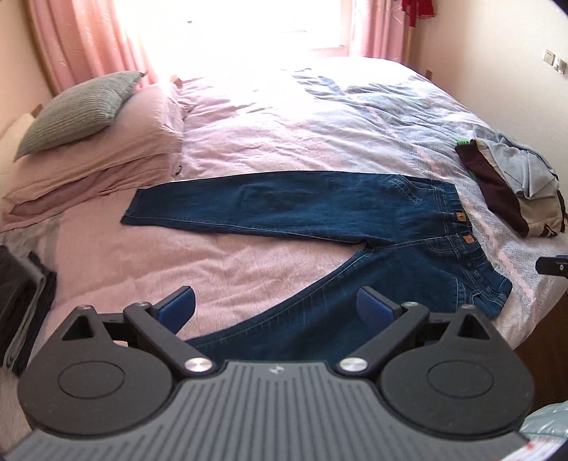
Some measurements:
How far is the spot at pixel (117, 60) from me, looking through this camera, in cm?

~112.2 cm

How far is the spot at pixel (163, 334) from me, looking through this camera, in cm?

~7.6 cm

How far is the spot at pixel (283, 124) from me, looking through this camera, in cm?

~84.5 cm

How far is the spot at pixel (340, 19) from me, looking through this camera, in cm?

~154.8 cm

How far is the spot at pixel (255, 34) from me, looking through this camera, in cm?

~193.2 cm

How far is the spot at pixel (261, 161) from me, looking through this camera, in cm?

~72.0 cm

